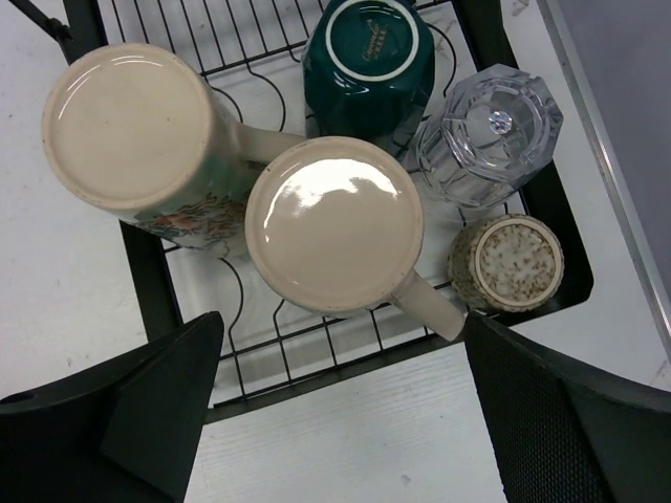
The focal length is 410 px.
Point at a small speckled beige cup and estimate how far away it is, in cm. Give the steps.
Position in the image: (514, 262)
Endpoints: (448, 263), (563, 263)
Apparent span = 563 - 448 = 115 px
Physical span: about 7.5 cm
Distance = focal length * physical span / apparent span = 410 * 7.5 / 115 = 26.7 cm
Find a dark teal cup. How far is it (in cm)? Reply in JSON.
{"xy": [368, 52], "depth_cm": 20.7}
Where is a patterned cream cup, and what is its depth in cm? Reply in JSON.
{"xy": [128, 126], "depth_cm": 17.5}
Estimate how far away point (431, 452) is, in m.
0.323
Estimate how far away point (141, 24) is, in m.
0.344
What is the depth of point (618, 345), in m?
0.331
